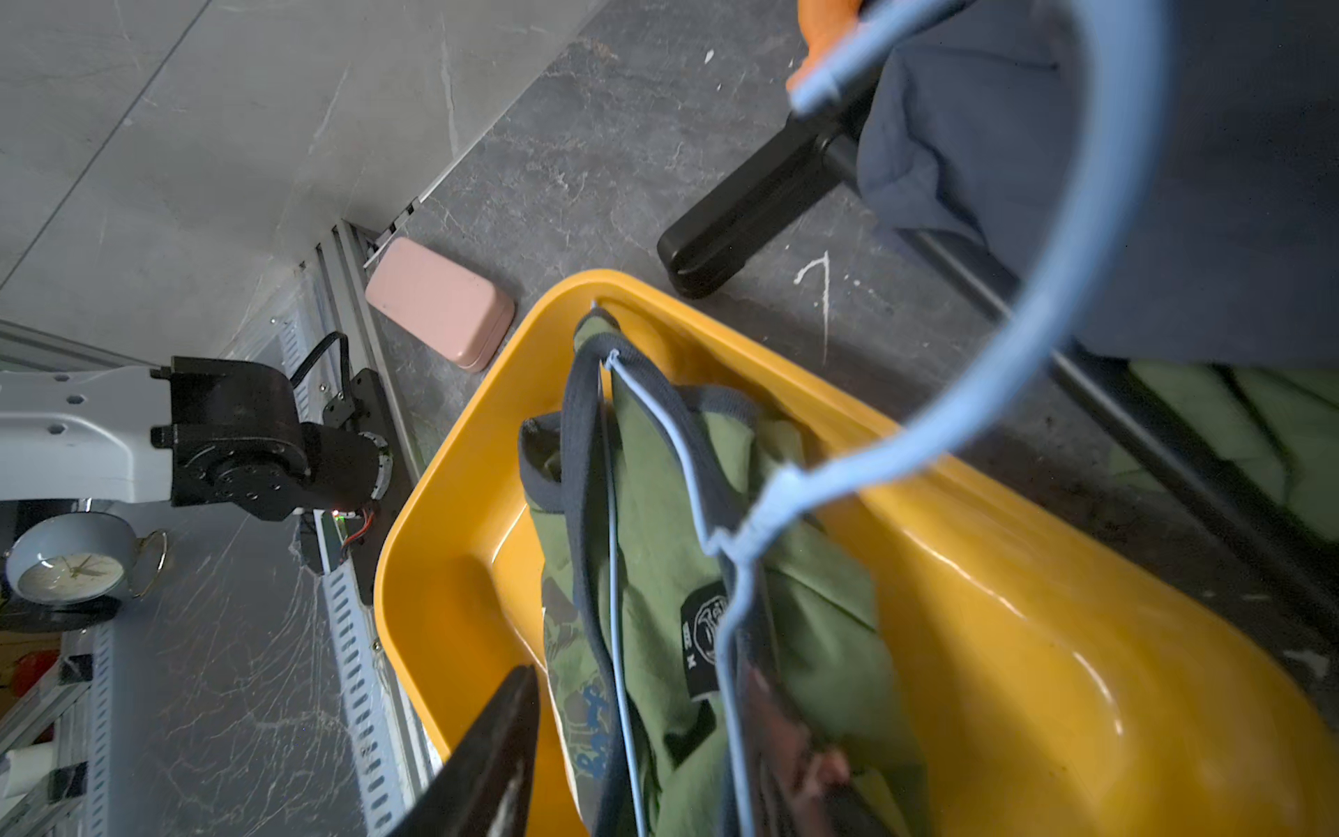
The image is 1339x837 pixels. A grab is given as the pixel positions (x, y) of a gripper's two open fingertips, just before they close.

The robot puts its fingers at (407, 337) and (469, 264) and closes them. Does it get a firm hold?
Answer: Yes

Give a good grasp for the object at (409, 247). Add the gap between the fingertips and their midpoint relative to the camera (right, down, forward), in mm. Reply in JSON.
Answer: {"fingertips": [[418, 349], [469, 260]], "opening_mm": 88, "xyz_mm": [-183, -97, 424]}

